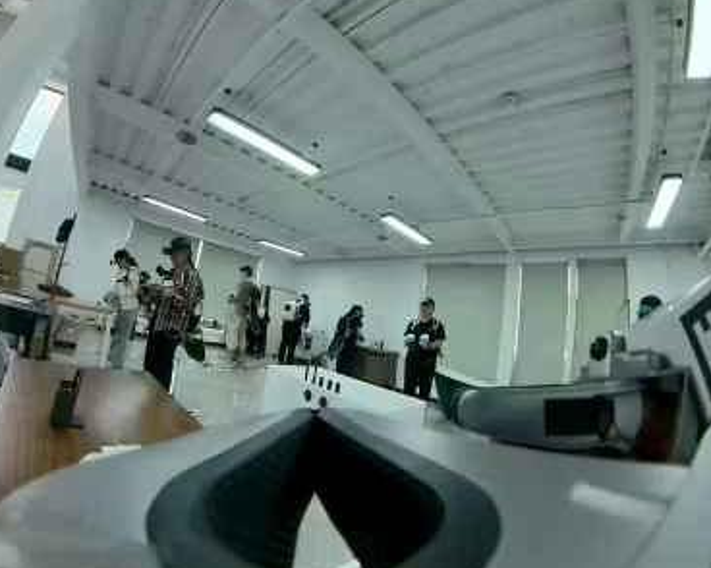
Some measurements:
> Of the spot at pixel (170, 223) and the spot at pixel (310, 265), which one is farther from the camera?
the spot at pixel (310, 265)
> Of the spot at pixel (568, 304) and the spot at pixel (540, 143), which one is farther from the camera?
the spot at pixel (568, 304)
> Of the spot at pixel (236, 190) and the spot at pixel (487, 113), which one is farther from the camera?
the spot at pixel (236, 190)
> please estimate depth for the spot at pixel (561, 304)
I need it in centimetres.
~415 centimeters
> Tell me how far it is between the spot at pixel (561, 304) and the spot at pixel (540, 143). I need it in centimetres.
~283 centimeters
